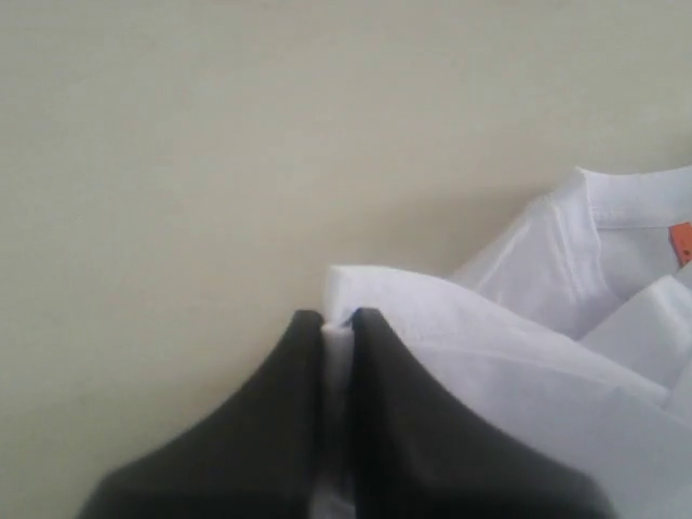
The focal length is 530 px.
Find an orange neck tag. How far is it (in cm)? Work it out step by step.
Pixel: (681, 233)
Edge pixels: (680, 224), (680, 265)
Size in the image = 265 - 224 = 41 px
Actual size ≈ 2.0 cm
Distance from the camera = focal length * actual size / size in the image = 530 * 2.0 / 41 = 25.9 cm
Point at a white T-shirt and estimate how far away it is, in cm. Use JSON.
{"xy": [589, 243], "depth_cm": 21.7}
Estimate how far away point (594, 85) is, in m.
0.271
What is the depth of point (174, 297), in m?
0.193
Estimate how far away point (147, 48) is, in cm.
21.8
